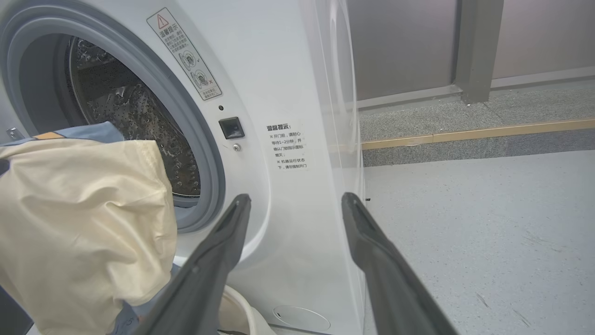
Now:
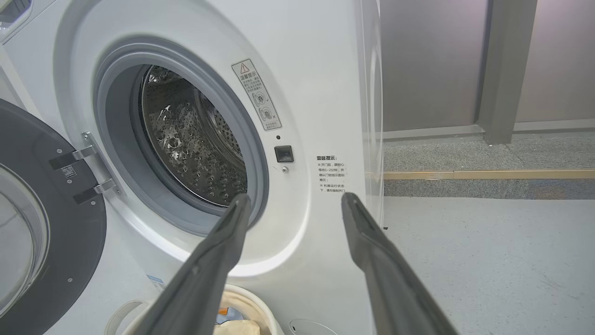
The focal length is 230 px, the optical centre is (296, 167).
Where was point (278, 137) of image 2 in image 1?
[220, 107]
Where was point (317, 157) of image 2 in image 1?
[267, 127]
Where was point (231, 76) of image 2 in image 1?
[149, 33]
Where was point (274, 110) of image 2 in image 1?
[208, 73]
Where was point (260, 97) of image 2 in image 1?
[189, 58]
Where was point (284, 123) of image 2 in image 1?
[224, 88]
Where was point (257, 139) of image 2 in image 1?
[197, 113]
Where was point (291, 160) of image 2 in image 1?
[241, 135]
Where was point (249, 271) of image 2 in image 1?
hidden
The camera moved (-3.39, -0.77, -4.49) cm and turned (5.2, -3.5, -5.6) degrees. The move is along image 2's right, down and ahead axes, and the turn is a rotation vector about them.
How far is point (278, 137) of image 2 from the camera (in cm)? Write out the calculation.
Same point in image 1: (220, 107)
Lens distortion: small
With the camera's turn undone = (220, 107) rotated by (-5.2, 3.5, 5.6) degrees = (242, 123)
Disparity in x = 242 - 278 = -36 px
Pixels from centre = 242 - 296 = -54 px
Depth = (focal length * move right - pixels from centre * move ahead) / disparity = (230 * (-3.39) - (-54) * (-4.49)) / (-36) = (-779.7 - 242.46) / (-36) = -1022.16 / (-36) = 28.4 cm
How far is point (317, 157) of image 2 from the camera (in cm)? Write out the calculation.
Same point in image 1: (267, 127)
Lens distortion: small
With the camera's turn undone = (267, 127) rotated by (-5.2, 3.5, 5.6) degrees = (284, 146)
Disparity in x = 284 - 317 = -33 px
Pixels from centre = 284 - 296 = -12 px
Depth = (focal length * move right - pixels from centre * move ahead) / disparity = (230 * (-3.39) - (-12) * (-4.49)) / (-33) = (-779.7 - 53.88) / (-33) = -833.58 / (-33) = 25.3 cm
